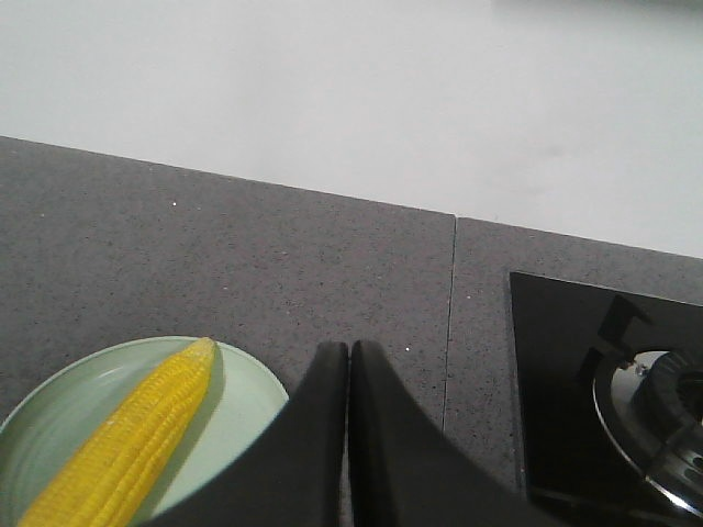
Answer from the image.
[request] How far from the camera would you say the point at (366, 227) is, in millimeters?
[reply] Approx. 629 millimeters.
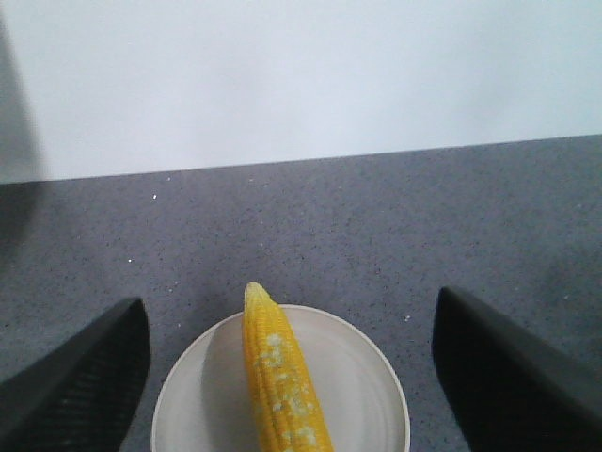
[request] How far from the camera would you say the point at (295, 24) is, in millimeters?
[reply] Approx. 526 millimeters.
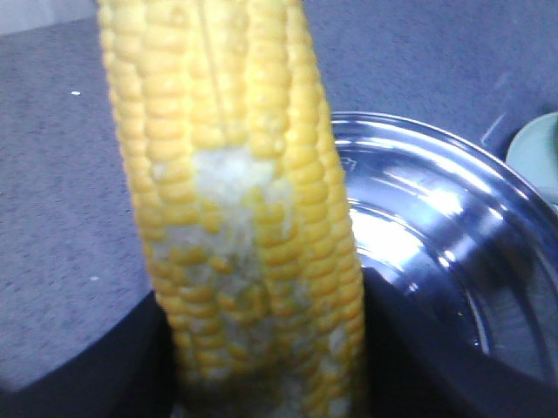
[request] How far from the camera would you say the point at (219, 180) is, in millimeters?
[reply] Approx. 83 millimeters.
